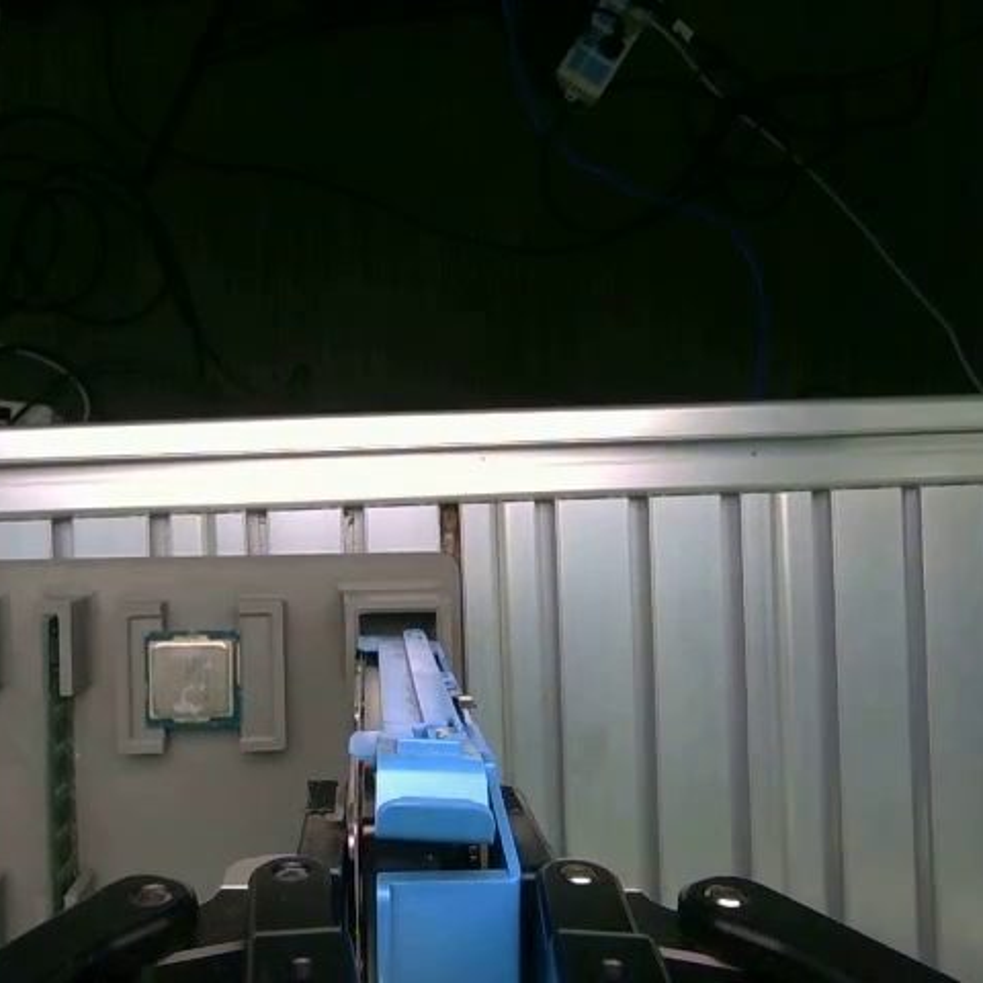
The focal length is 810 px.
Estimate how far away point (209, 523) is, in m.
0.334
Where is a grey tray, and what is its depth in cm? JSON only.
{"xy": [310, 586], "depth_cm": 32.7}
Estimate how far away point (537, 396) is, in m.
1.175
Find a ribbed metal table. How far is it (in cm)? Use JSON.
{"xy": [738, 615], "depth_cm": 34.3}
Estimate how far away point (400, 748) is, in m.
0.146
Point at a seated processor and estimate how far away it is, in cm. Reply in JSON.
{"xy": [191, 678], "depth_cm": 31.3}
